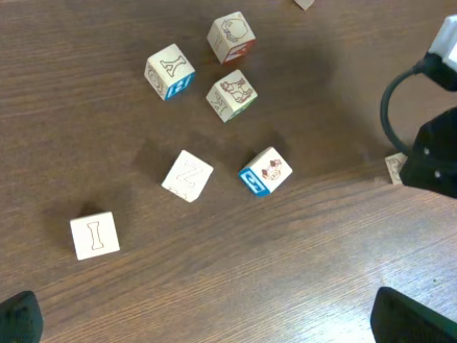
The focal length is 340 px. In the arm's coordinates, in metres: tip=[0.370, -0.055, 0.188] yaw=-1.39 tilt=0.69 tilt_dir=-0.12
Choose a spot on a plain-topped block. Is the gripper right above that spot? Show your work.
Plain-topped block: pixel (93, 228)
Going straight down, the gripper lands at: (150, 274)
Error right in the image: about -0.045 m
Error up in the image: about 0.035 m
Image right, in the arm's axes = (cos(yaw), sin(yaw)) = (cos(-1.39), sin(-1.39)) = (0.180, -0.984)
Image up, in the arm's axes = (-sin(yaw), cos(yaw)) = (0.984, 0.180)
Move = error right * image right + error up * image up = -0.045 * (0.180, -0.984) + 0.035 * (0.984, 0.180) = (0.026, 0.051) m
Target = tip + move = (0.370, -0.055) + (0.026, 0.051) = (0.396, -0.004) m
Distance to move = sqrt(0.026^2 + 0.051^2) = 0.057 m
Lined up (within 0.02 m)? 0.057 >= 0.02, so no
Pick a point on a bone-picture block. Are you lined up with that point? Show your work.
Bone-picture block: pixel (232, 40)
Going straight down, the gripper lands at: (150, 274)
Error right in the image: about 0.063 m
Error up in the image: about 0.209 m
Image right, in the arm's axes = (cos(yaw), sin(yaw)) = (cos(-1.39), sin(-1.39)) = (0.180, -0.984)
Image up, in the arm's axes = (-sin(yaw), cos(yaw)) = (0.984, 0.180)
Move = error right * image right + error up * image up = 0.063 * (0.180, -0.984) + 0.209 * (0.984, 0.180) = (0.217, -0.024) m
Target = tip + move = (0.370, -0.055) + (0.217, -0.024) = (0.587, -0.079) m
Distance to move = sqrt(0.217^2 + (-0.024)^2) = 0.218 m
Lined up (within 0.02 m)? 0.218 >= 0.02, so no
